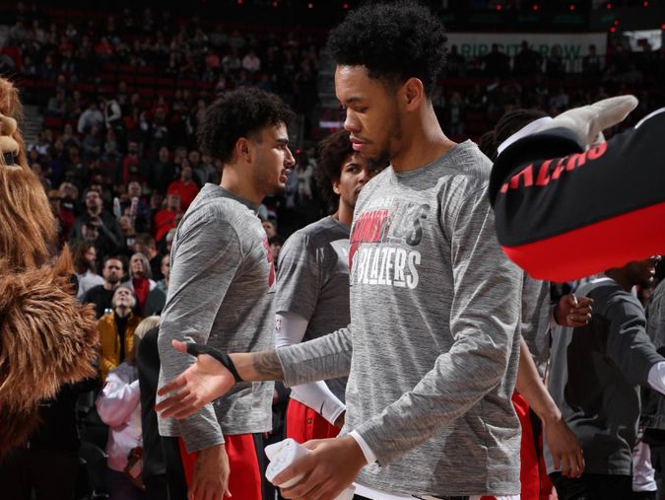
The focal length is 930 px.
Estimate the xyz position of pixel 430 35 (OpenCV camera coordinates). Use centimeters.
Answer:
(24, -53, 229)

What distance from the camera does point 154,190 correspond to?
46.4ft

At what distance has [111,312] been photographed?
288 inches

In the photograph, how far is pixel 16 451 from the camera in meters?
4.90

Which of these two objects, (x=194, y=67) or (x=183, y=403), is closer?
(x=183, y=403)

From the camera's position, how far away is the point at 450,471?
1996 millimetres

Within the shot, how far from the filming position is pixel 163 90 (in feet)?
64.7

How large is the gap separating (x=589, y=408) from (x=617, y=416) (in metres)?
0.11

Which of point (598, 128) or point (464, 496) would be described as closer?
point (598, 128)

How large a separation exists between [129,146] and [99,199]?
473 cm

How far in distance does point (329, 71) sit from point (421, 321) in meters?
20.5

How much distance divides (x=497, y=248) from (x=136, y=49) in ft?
64.0

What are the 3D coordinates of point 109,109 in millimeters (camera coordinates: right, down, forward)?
(-4146, -2605, 17215)

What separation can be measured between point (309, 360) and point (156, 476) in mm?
1717

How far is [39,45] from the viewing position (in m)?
19.1

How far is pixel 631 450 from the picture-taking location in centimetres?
382

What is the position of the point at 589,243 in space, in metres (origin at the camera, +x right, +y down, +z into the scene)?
(0.34, -0.01, 1.23)

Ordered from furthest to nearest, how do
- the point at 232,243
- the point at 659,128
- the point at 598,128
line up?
1. the point at 232,243
2. the point at 598,128
3. the point at 659,128

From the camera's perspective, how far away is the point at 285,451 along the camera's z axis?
1705mm

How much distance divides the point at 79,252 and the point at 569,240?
810cm

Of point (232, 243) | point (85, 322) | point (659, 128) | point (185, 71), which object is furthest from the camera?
point (185, 71)

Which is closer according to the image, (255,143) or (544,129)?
(544,129)

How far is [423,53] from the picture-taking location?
2283 mm
